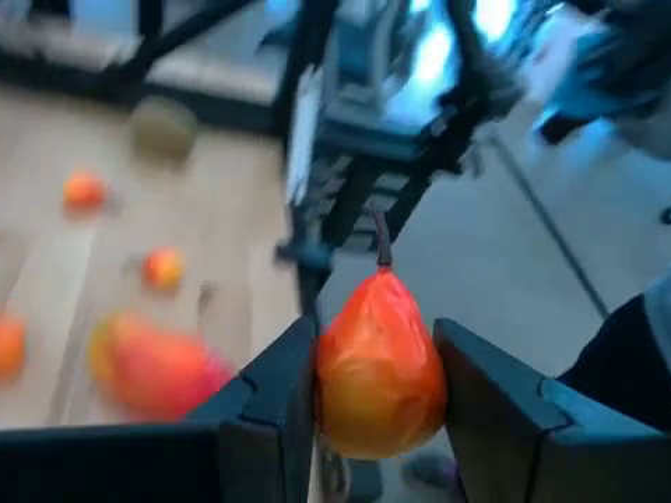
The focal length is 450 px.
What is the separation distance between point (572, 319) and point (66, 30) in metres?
1.98

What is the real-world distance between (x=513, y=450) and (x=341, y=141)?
58.7 cm

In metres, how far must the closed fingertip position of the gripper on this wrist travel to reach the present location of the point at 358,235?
0.63

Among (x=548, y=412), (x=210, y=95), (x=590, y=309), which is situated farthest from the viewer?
(x=590, y=309)

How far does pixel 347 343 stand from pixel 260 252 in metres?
0.39

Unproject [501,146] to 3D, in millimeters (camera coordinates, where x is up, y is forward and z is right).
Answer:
(673, 2882, 1054)

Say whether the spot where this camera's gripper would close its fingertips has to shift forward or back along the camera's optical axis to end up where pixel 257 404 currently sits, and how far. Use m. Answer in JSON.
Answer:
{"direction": "back", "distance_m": 0.044}

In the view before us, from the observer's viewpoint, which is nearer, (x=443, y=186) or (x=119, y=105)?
(x=119, y=105)

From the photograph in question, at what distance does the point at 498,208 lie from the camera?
2.34m

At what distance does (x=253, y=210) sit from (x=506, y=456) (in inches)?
17.91

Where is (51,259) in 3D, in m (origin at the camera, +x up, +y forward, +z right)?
(-0.006, 0.379, -0.240)

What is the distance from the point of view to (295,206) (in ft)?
1.73

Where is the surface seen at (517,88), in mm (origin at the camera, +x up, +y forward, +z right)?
(215, 597, 241)

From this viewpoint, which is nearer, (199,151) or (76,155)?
(76,155)

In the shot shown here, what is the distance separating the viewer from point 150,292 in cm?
38.9

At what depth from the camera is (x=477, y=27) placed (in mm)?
575

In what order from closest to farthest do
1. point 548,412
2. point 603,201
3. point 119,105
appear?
point 548,412 < point 119,105 < point 603,201

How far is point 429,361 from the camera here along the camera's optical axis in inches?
3.40

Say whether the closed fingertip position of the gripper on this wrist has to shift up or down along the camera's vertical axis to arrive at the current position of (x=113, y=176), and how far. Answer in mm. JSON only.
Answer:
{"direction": "up", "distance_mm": 98}

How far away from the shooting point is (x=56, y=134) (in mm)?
484

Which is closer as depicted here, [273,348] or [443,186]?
[273,348]

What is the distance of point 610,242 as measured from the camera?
8.059 ft

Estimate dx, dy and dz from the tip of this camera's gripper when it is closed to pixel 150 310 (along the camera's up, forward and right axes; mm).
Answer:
(-30, 268, -165)

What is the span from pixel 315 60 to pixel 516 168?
8.191 feet

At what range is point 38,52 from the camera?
0.53m

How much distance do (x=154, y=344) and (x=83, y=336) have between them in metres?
0.08

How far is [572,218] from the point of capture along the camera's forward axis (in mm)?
2522
